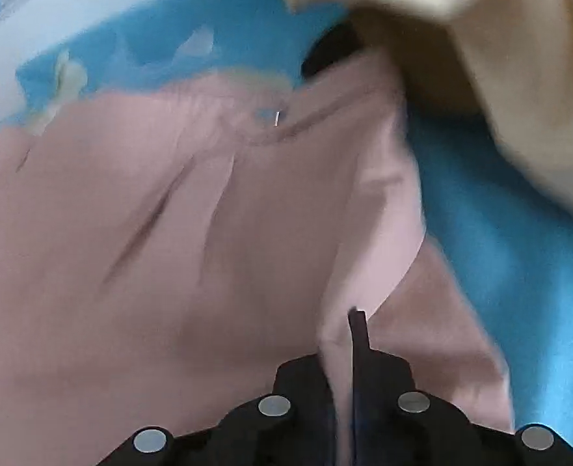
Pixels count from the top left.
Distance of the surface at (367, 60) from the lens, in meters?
approx. 0.166 meters

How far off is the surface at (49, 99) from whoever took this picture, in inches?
approx. 21.2 inches

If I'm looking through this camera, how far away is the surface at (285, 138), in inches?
approx. 6.7 inches

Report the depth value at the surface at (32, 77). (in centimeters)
approx. 54.7 centimeters

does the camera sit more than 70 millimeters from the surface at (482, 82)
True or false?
true

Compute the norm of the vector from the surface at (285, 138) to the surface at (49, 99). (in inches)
approx. 21.9 inches

